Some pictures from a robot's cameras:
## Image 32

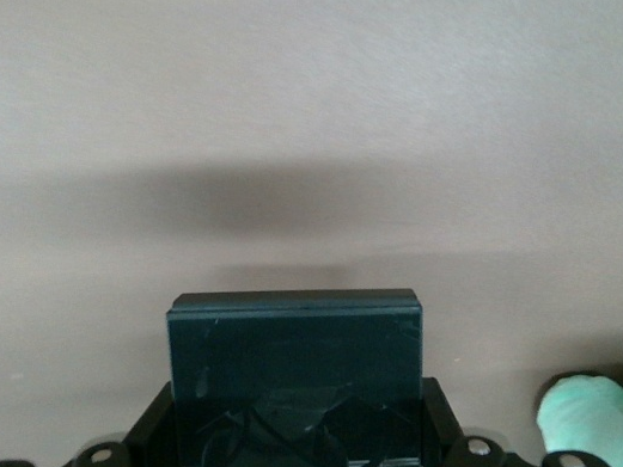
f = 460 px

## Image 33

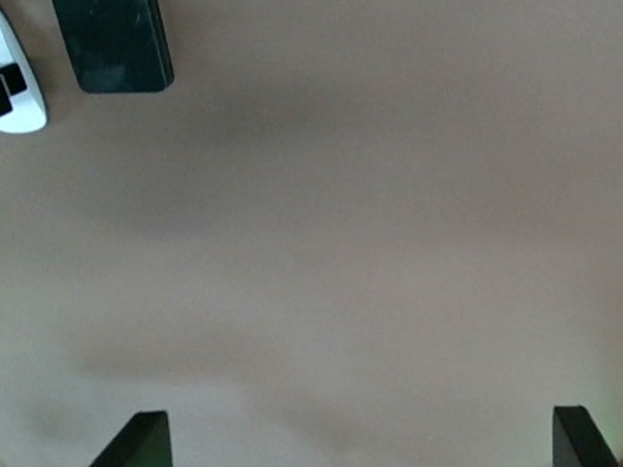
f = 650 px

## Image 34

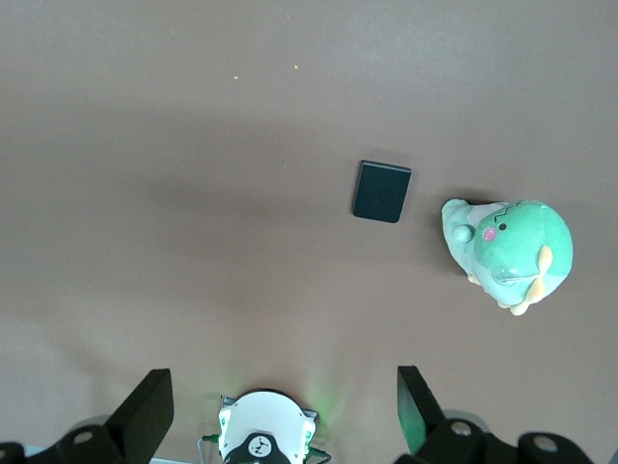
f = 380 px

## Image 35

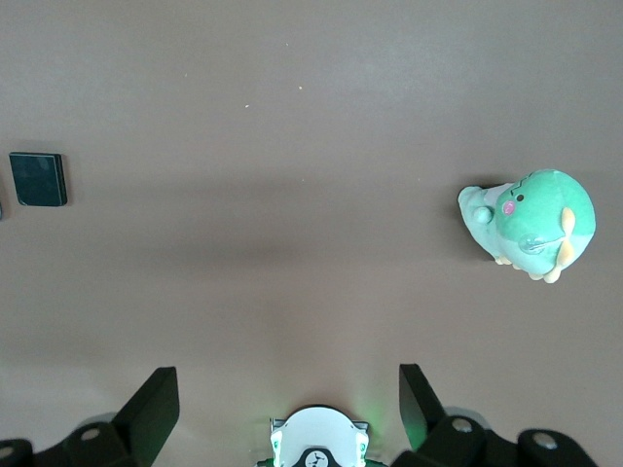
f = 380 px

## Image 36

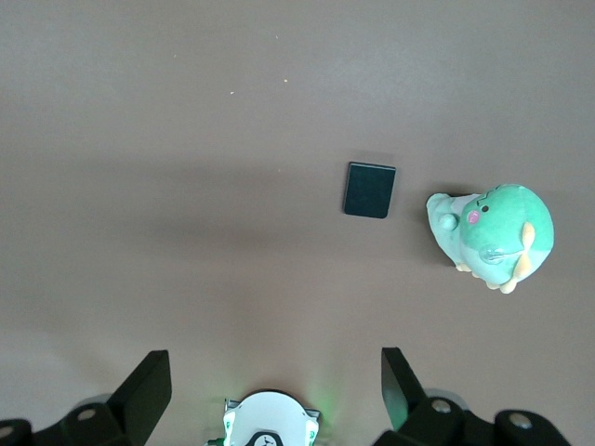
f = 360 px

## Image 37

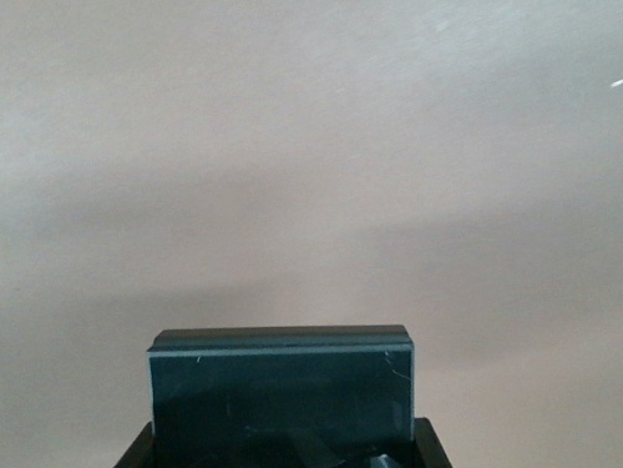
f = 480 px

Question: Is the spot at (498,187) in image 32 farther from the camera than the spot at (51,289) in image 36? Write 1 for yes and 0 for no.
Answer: 0

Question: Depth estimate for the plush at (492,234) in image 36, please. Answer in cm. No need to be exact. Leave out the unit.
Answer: 42

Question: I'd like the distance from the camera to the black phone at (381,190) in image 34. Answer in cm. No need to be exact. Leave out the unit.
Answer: 56

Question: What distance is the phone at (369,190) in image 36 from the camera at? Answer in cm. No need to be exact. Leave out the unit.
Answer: 57

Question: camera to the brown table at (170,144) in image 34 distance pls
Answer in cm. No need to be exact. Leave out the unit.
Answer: 56

